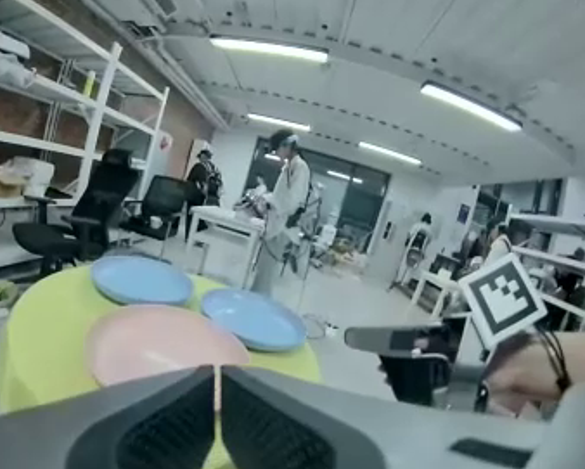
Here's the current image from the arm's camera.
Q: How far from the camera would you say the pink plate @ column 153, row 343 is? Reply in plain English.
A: Roughly 1.2 ft from the viewpoint.
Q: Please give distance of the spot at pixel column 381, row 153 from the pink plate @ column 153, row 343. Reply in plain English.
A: Looks like 18.3 ft.
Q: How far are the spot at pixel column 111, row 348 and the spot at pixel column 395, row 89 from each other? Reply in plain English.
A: The distance is about 13.0 ft.
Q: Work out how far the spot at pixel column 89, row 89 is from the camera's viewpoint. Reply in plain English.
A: About 4.8 ft.
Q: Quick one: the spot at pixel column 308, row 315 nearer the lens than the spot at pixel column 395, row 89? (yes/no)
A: Yes
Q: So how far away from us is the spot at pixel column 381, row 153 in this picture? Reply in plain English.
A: Its depth is about 17.2 ft.
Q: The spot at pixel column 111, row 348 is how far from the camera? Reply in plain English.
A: Somewhere near 1.0 ft.
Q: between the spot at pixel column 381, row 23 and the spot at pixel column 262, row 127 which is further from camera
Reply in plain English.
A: Looks like the spot at pixel column 262, row 127.
